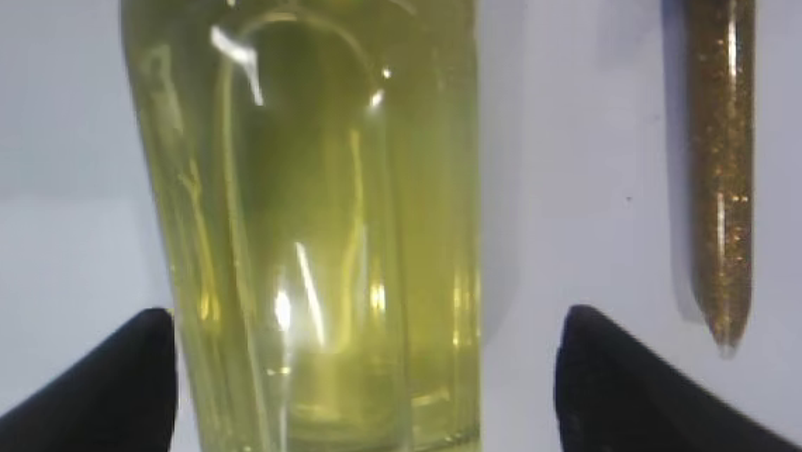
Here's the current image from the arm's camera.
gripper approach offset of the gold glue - 55 millimeters.
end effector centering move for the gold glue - Right: 83 millimeters and up: 21 millimeters.
